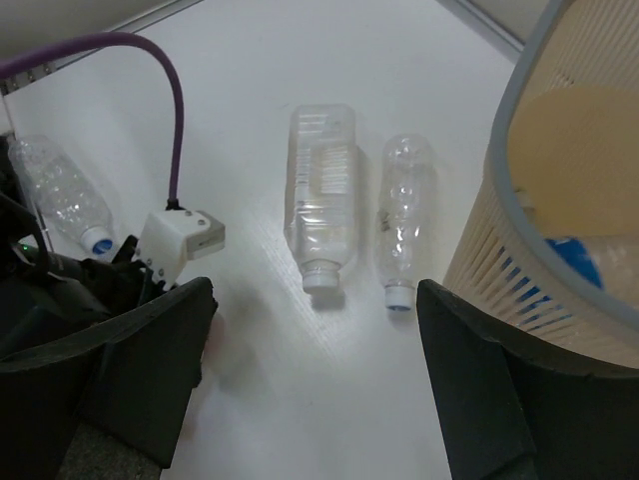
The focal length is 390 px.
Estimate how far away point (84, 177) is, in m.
0.559
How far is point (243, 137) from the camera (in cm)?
56.6
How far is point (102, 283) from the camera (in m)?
0.302
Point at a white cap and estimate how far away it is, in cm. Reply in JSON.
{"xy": [96, 240], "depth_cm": 47.0}
